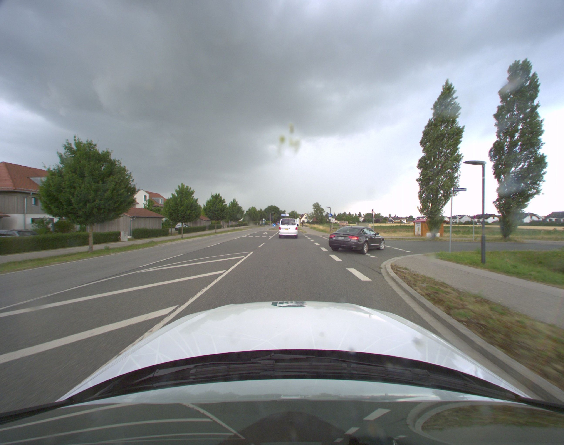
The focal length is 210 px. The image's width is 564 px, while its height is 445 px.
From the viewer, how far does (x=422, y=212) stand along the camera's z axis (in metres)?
21.7

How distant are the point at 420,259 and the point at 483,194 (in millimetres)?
3420

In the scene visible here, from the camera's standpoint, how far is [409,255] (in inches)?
433

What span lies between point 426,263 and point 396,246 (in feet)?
22.0

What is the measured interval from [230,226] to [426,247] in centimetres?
5938

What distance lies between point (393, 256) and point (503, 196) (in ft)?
64.3

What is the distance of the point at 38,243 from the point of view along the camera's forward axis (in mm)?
16141

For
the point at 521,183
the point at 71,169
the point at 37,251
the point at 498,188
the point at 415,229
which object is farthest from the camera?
the point at 415,229

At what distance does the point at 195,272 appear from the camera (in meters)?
6.56

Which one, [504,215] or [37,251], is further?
[504,215]

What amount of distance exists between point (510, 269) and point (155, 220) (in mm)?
36434

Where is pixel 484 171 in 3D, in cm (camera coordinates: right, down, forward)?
(772, -192, 819)

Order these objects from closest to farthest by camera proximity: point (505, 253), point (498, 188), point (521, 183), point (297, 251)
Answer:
point (297, 251) < point (505, 253) < point (521, 183) < point (498, 188)

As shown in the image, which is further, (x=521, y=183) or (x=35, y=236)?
(x=521, y=183)

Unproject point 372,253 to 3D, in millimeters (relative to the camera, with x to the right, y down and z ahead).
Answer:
(4392, 1628, 10731)

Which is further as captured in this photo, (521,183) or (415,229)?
(415,229)

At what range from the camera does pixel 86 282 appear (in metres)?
5.62

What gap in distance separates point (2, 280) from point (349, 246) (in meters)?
11.8

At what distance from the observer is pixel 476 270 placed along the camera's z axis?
737cm

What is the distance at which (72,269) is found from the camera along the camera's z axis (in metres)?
7.23

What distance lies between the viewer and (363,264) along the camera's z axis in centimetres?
757

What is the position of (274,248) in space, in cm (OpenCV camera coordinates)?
(-69, 158, 1235)

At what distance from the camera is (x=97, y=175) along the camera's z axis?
13391mm
